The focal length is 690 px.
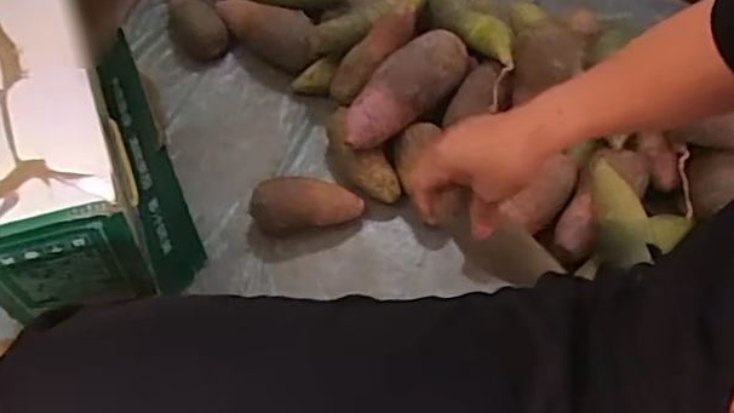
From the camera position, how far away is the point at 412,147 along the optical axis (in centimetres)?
87.4

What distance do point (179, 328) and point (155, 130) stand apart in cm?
53.8

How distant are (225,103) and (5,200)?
47.4 cm

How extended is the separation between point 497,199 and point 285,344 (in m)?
0.274

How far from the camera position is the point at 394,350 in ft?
1.113

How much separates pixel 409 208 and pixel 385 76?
0.579 feet

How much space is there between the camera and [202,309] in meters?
0.330

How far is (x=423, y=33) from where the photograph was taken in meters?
0.894

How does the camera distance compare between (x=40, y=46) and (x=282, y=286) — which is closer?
(x=40, y=46)

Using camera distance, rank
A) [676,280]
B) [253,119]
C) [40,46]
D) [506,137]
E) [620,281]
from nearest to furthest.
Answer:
[676,280]
[620,281]
[506,137]
[40,46]
[253,119]

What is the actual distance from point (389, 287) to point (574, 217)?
24.0 cm

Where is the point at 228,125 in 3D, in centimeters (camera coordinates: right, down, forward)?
(-19.3, -11.3, 96.2)

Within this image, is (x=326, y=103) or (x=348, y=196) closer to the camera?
(x=348, y=196)

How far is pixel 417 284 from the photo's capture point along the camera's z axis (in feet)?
2.748

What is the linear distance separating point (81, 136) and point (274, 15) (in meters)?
0.499

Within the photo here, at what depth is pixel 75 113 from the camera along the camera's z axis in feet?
1.946

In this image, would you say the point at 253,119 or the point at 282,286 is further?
the point at 253,119

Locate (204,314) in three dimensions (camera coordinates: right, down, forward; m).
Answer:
(-0.077, 0.051, 0.327)

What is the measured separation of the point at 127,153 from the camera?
0.835 meters

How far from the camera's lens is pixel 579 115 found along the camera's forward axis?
19.12 inches

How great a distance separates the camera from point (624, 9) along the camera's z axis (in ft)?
3.808

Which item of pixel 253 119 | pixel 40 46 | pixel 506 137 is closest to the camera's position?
pixel 506 137

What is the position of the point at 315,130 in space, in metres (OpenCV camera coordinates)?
(-0.073, -0.108, 0.979)
